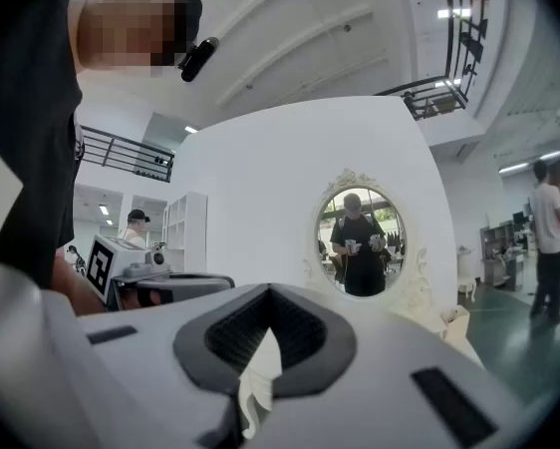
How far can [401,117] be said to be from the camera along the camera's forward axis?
0.601 meters

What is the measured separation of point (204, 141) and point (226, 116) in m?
3.439

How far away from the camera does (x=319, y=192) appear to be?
33.43 inches

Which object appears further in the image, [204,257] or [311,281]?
[204,257]

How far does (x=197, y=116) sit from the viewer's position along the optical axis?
365.9 cm

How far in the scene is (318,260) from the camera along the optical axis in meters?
0.816

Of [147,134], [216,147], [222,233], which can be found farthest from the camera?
[147,134]

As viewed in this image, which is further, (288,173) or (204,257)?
(204,257)

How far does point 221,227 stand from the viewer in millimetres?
1358

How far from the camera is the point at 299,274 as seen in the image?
873mm

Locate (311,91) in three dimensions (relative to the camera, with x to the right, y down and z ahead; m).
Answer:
(0.973, -3.987, 3.513)

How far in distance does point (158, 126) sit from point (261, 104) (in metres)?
3.241

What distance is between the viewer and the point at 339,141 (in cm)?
79.6

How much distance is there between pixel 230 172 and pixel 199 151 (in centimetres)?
104.2

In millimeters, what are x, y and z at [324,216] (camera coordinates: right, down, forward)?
(253, -46, 838)

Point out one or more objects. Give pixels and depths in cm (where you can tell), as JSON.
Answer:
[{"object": "white wall", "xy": [261, 188], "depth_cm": 111.4}, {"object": "mirror", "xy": [363, 241]}]

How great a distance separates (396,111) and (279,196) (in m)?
0.920

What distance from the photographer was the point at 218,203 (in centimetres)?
143.1
